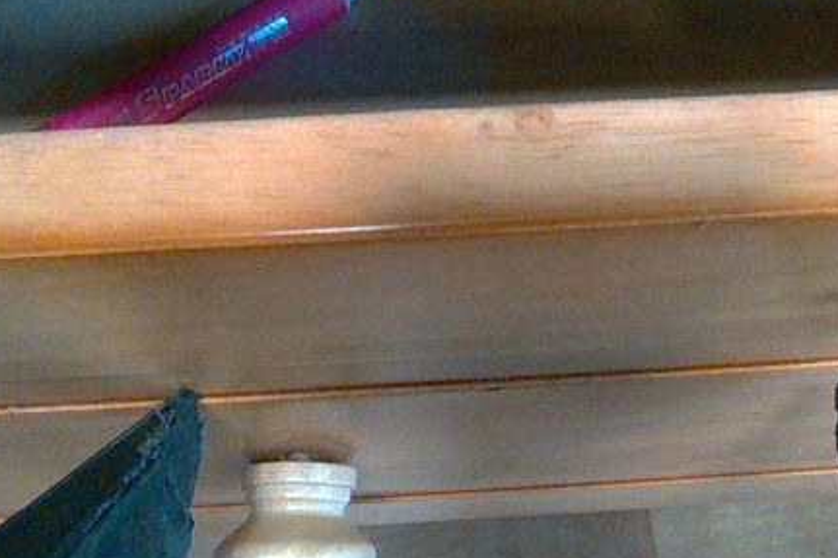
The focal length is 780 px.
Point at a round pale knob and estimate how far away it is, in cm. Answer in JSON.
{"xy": [298, 529], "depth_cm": 10.4}
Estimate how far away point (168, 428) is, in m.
0.08
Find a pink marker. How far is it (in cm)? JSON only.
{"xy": [212, 51], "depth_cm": 20.4}
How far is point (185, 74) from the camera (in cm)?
20.2
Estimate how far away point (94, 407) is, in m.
0.10
